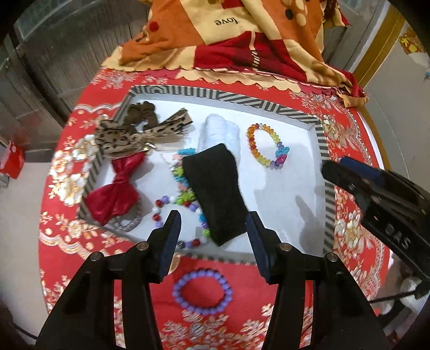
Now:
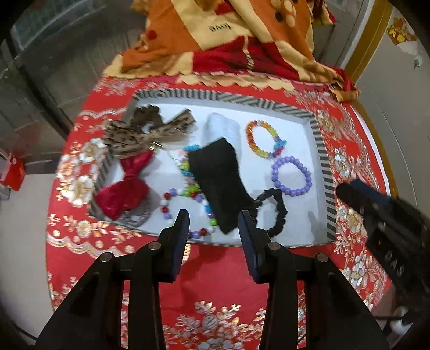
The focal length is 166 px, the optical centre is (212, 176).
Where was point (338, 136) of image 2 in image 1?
[343, 144]
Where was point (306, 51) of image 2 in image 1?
[315, 52]
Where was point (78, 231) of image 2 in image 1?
[69, 231]
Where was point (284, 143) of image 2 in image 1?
[286, 151]
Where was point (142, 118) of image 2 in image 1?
[136, 116]
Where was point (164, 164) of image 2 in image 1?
[157, 167]
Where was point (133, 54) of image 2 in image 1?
[134, 46]
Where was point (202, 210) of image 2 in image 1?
[196, 219]
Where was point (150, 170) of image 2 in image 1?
[142, 172]
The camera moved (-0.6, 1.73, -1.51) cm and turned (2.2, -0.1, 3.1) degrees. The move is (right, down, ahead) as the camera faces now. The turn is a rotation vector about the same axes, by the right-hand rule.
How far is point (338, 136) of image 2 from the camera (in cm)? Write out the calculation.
In image 1: (343, 144)
Lens distortion: too large to triangulate
Estimated depth ~ 28.5 cm
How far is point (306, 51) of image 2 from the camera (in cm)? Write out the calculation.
In image 1: (315, 52)
Lens distortion: too large to triangulate
Estimated depth ~ 32.8 cm
